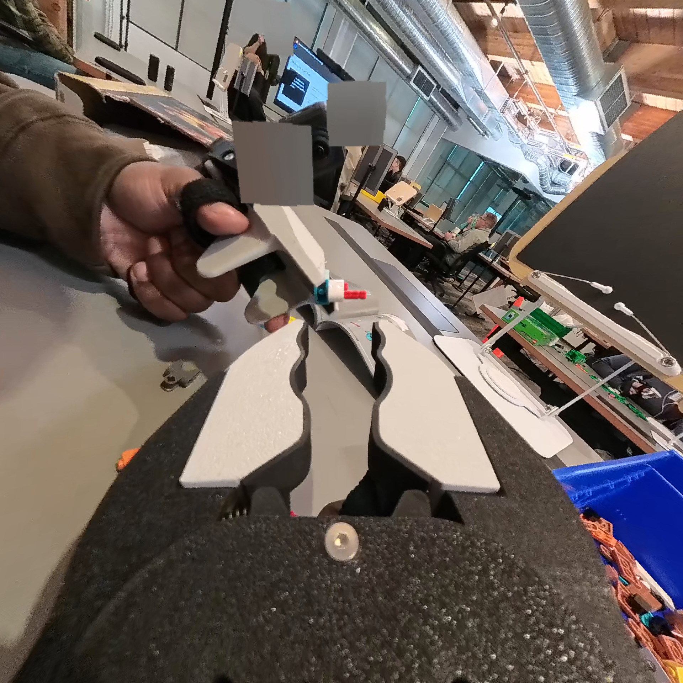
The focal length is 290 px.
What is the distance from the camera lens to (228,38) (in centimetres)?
456.9

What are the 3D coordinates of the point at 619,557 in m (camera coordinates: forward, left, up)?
(0.261, -0.253, -0.197)

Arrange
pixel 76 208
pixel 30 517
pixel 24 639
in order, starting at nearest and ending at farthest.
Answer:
pixel 24 639 → pixel 30 517 → pixel 76 208

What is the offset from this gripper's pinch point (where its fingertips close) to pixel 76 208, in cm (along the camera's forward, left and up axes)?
(4.3, 17.3, 7.8)

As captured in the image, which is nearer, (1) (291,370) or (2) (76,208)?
(1) (291,370)

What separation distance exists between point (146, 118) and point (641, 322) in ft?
2.413

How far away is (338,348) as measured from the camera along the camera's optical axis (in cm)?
31.9

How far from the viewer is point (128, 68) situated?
59.31 inches

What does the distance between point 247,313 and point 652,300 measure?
0.507m

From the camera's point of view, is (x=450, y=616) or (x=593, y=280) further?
(x=593, y=280)

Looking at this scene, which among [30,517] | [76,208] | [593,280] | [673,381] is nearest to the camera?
[30,517]

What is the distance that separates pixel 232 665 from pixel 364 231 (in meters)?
0.923

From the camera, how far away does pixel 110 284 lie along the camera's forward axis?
0.743 feet

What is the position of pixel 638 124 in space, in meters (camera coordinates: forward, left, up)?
(3.998, -4.136, 3.030)

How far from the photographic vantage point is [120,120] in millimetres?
392

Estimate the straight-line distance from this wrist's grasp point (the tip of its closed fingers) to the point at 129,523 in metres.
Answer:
0.107

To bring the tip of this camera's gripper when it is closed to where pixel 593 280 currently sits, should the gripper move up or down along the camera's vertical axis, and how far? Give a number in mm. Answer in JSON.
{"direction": "up", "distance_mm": 81}

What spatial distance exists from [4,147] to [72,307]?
101 millimetres

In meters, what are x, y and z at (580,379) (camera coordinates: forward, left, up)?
(1.434, -1.197, -0.190)

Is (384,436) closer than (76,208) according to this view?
Yes

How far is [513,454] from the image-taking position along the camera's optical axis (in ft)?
0.231

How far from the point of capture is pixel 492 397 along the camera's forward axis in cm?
41.0

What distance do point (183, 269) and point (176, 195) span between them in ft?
0.142

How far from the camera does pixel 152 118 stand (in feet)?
1.403

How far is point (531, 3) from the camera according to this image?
2.452 m

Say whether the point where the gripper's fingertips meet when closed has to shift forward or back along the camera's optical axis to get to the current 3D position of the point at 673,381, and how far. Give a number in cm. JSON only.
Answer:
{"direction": "forward", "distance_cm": 20.5}

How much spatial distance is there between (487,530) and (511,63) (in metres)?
6.612
